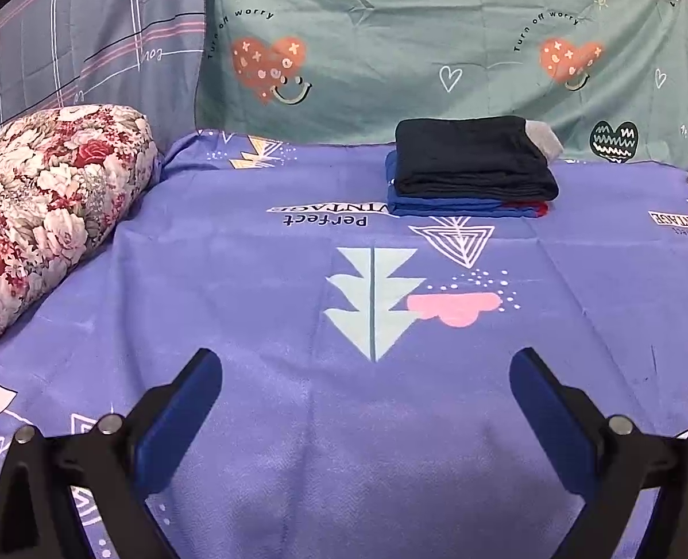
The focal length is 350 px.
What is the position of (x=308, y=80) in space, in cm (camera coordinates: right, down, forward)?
(-7.0, -36.2, 57.3)

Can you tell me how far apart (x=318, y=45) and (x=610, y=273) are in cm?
58.6

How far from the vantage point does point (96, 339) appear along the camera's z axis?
0.288m

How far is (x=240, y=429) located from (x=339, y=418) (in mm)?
67

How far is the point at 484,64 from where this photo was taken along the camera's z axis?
524 mm

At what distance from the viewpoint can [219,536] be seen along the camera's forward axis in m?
0.149

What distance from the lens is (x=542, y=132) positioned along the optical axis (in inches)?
15.75

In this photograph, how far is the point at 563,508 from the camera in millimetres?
143

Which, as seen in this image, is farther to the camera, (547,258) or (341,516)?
(547,258)

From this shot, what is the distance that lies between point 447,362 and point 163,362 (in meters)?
0.231

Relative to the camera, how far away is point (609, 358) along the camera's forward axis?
230 millimetres

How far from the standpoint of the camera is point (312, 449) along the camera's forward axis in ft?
0.668

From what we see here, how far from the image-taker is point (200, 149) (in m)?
0.594

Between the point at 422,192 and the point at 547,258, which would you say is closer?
the point at 547,258

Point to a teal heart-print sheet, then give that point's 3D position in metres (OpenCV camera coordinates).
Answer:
(451,29), at (0.188, -0.447, 0.498)

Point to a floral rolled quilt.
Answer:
(8, 224)

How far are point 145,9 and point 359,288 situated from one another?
705mm

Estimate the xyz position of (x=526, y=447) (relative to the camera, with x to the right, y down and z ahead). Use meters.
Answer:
(0.113, 0.110, 0.186)

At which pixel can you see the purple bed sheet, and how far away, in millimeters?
[278,287], 349 millimeters

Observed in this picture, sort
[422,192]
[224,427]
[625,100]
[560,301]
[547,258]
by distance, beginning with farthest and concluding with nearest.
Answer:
1. [625,100]
2. [422,192]
3. [547,258]
4. [560,301]
5. [224,427]
